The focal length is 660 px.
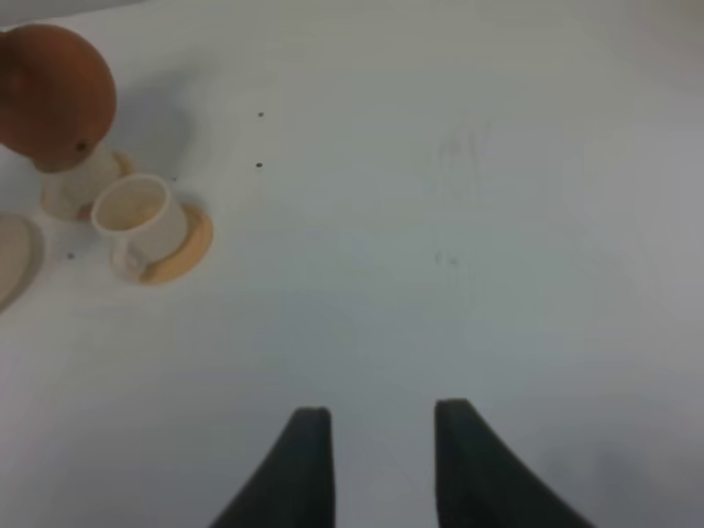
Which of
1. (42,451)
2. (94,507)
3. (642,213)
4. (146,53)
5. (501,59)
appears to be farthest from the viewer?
(146,53)

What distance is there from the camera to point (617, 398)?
0.374 m

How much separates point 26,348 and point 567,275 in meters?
0.366

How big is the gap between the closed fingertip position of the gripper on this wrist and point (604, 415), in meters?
0.289

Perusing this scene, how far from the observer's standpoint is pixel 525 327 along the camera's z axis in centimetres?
41.0

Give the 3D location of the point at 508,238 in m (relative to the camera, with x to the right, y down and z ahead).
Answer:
(0.109, -0.021, 0.454)

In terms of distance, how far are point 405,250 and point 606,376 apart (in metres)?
0.153

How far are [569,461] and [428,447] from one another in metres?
0.075

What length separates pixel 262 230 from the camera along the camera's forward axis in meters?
0.494

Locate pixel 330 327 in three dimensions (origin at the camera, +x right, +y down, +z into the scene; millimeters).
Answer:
(-13, 38, 431)

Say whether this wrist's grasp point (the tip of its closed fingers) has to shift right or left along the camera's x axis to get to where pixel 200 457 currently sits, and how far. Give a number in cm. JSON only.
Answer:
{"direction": "left", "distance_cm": 9.2}

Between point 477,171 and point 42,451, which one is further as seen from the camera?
point 477,171

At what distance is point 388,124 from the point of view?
0.544m

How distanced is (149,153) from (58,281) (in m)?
0.138

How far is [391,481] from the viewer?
14.34 inches

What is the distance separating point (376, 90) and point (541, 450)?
33.8 centimetres

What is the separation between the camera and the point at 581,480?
13.78 inches

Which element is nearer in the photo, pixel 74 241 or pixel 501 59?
pixel 74 241

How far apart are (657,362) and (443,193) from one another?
0.186 m

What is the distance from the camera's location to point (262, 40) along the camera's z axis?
25.49 inches

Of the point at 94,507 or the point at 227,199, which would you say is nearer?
the point at 94,507

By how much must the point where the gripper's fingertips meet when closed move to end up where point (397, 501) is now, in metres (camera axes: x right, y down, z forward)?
(0.021, 0.094, 0.238)

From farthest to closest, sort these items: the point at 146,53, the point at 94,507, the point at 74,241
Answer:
1. the point at 146,53
2. the point at 74,241
3. the point at 94,507

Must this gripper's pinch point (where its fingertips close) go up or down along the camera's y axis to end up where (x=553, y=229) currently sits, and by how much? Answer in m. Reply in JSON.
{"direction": "up", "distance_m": 0.057}

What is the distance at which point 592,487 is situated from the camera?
0.347 metres

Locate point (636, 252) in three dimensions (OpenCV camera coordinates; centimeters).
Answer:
(18.5, -1.0, 43.1)

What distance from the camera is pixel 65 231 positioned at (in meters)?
0.524
